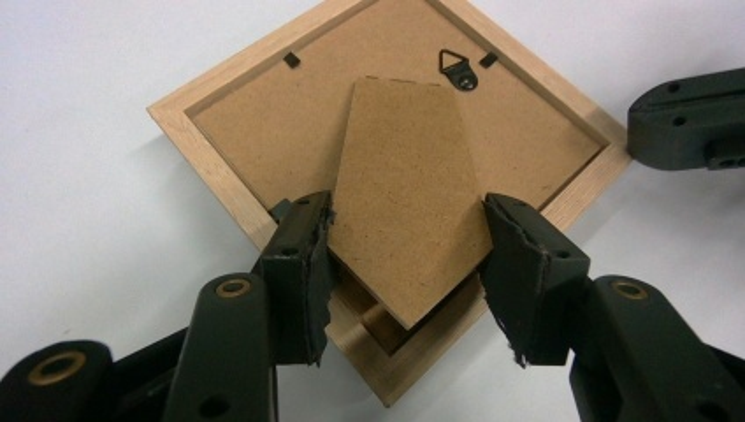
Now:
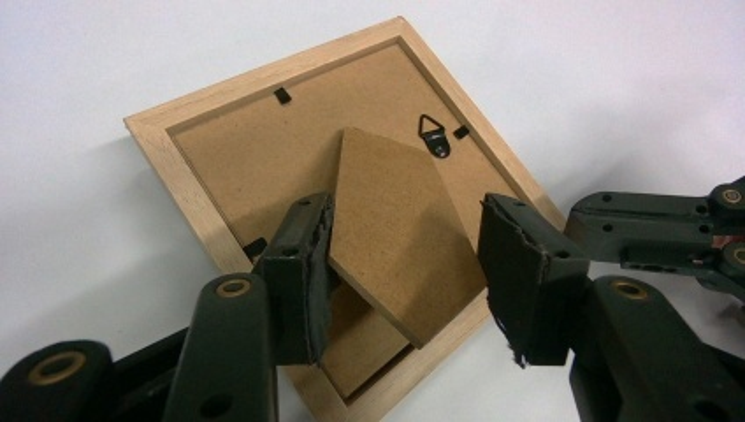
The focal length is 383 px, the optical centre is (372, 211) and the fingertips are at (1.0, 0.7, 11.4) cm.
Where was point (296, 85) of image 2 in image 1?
[304, 47]
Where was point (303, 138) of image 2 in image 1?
[316, 96]
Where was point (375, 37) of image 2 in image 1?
out of view
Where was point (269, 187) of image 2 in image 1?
[288, 149]
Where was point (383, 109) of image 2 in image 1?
[398, 53]
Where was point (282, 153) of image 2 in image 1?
[297, 115]
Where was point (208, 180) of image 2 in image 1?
[229, 152]
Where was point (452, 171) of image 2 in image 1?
[482, 102]
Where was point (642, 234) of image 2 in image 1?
[727, 118]
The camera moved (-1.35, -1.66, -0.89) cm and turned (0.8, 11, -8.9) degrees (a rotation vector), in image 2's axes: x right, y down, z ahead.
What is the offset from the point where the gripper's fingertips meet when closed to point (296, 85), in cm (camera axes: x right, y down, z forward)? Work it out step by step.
In image 1: (304, 47)
Lens distortion: small
Corrected for the turn = (304, 47) rotated by (-0.8, -11, 8.9) degrees = (253, 31)
Parallax in y = 31 - 85 = -54 px
Pixels from centre = 31 - 211 = -180 px
Depth = (focal length * move down - pixels from centre * move ahead) / parallax = (383 * (-1.66) - (-180) * (-0.89)) / (-54) = (-635.78 - 160.2) / (-54) = -795.98 / (-54) = 14.7 cm
Right of the camera = (x - centre x) * depth / focal length = (296 - 372) * 14.7 / 383 = -2.9 cm
Down from the camera = (y - centre y) * depth / focal length = (85 - 211) * 14.7 / 383 = -4.8 cm
Offset = (right, down, depth) - fingertips = (-2.9, -4.8, 14.7) - (1.0, 0.7, 11.4) = (-3.9, -5.5, 3.3) cm
Between the fingers? no
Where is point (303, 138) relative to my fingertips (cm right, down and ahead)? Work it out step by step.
In image 1: (316, 96)
Lens distortion: small
Corrected for the turn = (316, 96) rotated by (-0.8, -11, 8.9) degrees = (258, 84)
Parallax in y = 84 - 138 = -54 px
Pixels from centre = 84 - 211 = -127 px
Depth = (focal length * move down - pixels from centre * move ahead) / parallax = (383 * (-1.66) - (-127) * (-0.89)) / (-54) = (-635.78 - 113.03) / (-54) = -748.81 / (-54) = 13.9 cm
Right of the camera = (x - centre x) * depth / focal length = (303 - 372) * 13.9 / 383 = -2.5 cm
Down from the camera = (y - centre y) * depth / focal length = (138 - 211) * 13.9 / 383 = -2.6 cm
Offset = (right, down, depth) - fingertips = (-2.5, -2.6, 13.9) - (1.0, 0.7, 11.4) = (-3.5, -3.3, 2.5) cm
Between the fingers? no
